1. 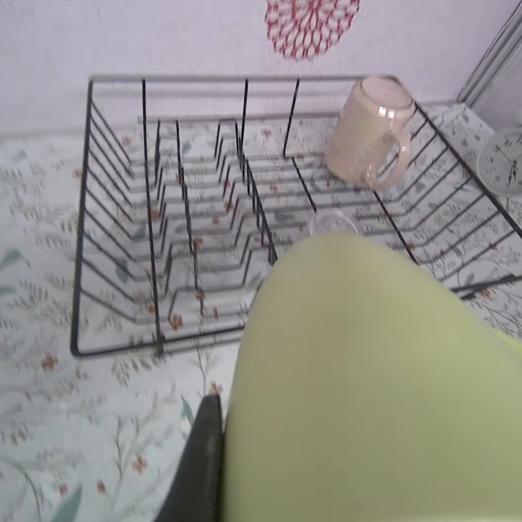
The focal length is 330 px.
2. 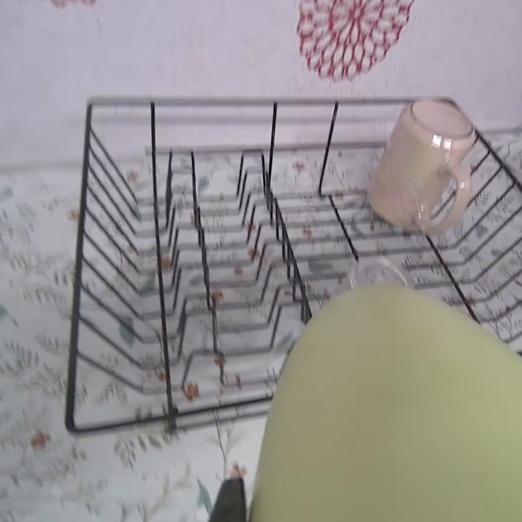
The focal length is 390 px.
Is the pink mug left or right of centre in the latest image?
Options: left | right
right
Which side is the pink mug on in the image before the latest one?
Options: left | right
right
